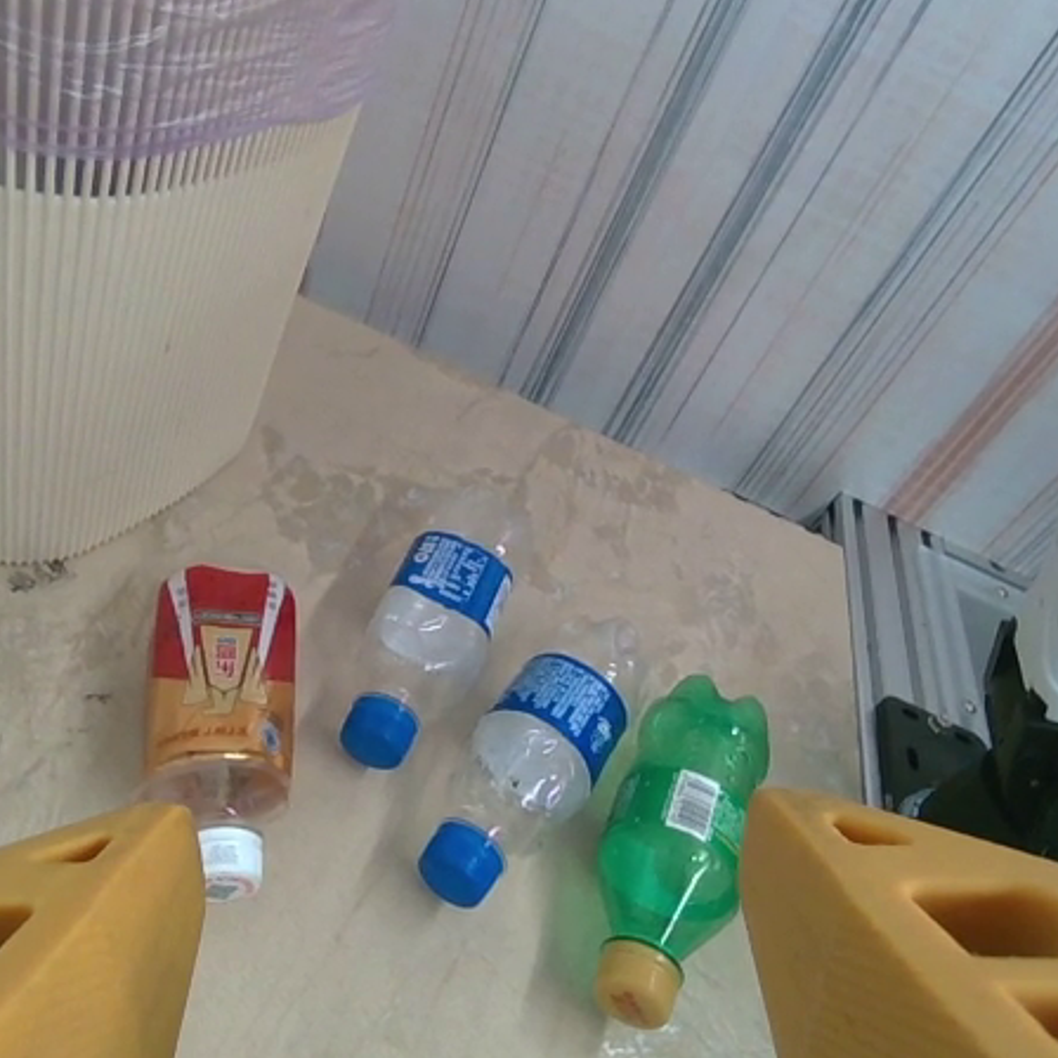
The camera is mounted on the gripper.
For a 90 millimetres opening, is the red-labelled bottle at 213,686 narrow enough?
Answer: yes
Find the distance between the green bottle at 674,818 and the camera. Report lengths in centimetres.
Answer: From the lens, the green bottle at 674,818 is about 37.7 centimetres away.
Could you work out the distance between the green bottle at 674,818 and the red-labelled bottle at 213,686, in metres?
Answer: A straight line from the green bottle at 674,818 to the red-labelled bottle at 213,686 would be 0.193 metres long.
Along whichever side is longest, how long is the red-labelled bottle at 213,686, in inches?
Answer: The real-world length of the red-labelled bottle at 213,686 comes to approximately 5.1 inches.
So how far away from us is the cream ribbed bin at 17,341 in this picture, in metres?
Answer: The range from the camera to the cream ribbed bin at 17,341 is 0.329 metres.
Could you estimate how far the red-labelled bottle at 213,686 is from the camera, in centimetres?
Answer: From where the picture was taken, the red-labelled bottle at 213,686 is about 35.1 centimetres away.
